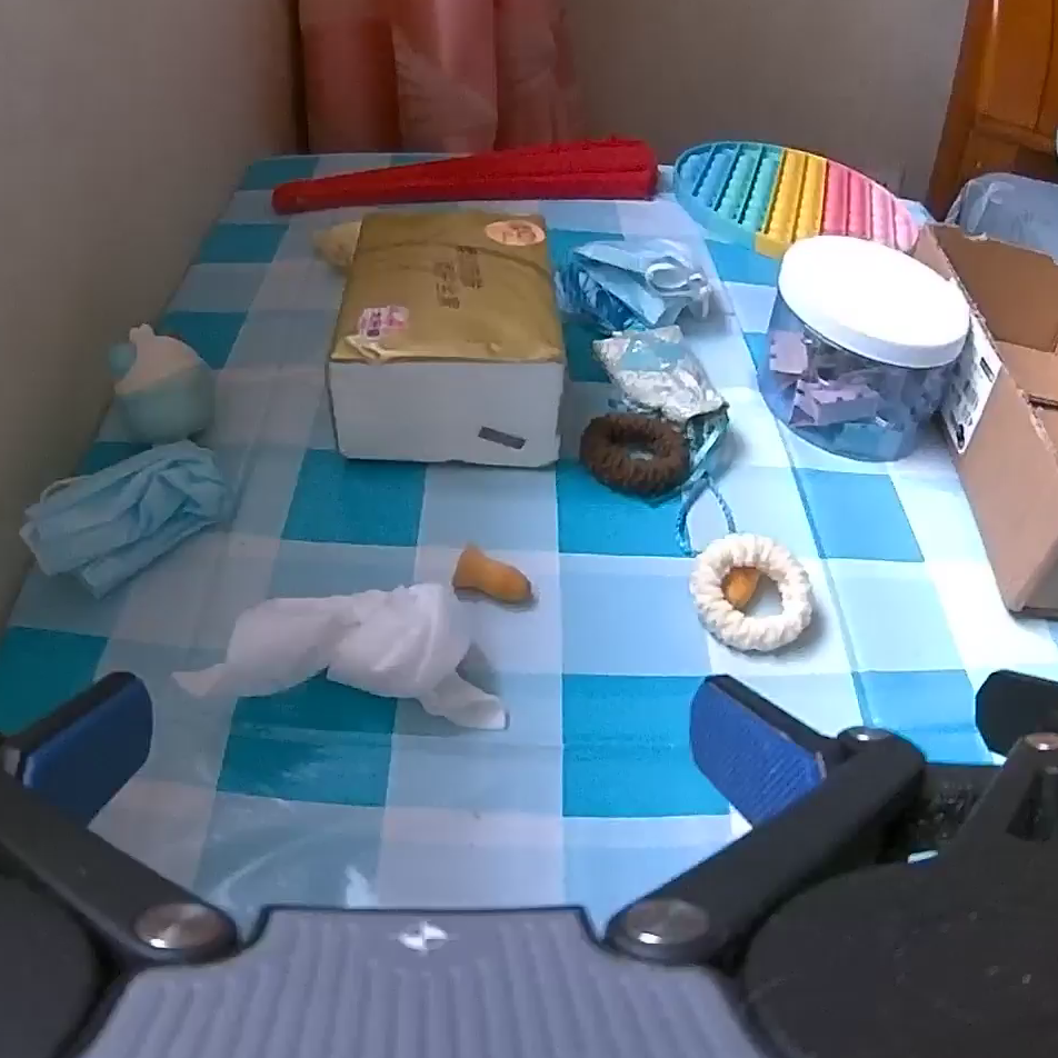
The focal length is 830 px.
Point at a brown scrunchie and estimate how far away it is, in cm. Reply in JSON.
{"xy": [638, 457], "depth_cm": 36.1}
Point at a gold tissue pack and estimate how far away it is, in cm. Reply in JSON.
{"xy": [449, 329], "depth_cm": 33.1}
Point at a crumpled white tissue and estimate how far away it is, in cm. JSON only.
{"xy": [355, 646], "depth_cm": 26.2}
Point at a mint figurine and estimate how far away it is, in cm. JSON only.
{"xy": [160, 385], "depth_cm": 35.0}
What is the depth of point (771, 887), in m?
0.062
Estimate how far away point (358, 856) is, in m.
0.237
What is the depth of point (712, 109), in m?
1.171
